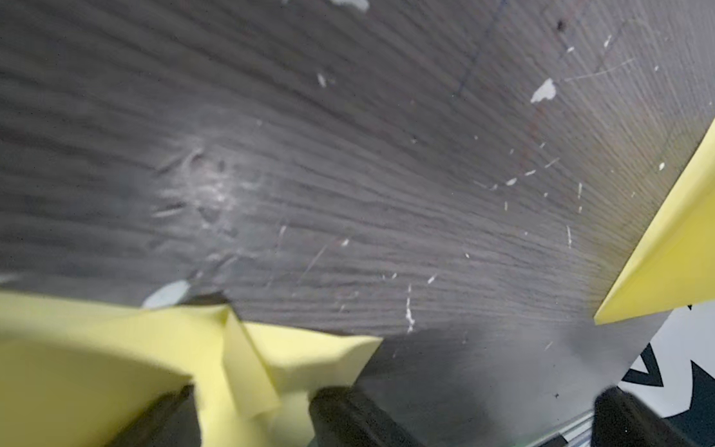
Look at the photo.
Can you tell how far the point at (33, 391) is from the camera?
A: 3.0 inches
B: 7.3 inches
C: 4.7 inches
A: 3.0 inches

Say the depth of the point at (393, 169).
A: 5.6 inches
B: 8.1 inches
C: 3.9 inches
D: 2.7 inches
C: 3.9 inches

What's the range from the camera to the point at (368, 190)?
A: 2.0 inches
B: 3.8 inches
B: 3.8 inches

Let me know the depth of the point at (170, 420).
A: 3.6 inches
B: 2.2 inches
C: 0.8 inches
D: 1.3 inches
A: 3.6 inches

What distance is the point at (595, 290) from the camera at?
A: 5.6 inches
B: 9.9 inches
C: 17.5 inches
B: 9.9 inches

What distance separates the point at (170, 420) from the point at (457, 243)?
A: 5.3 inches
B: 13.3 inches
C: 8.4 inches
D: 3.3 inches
D: 3.3 inches

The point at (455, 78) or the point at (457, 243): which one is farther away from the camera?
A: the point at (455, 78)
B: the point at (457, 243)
B: the point at (457, 243)

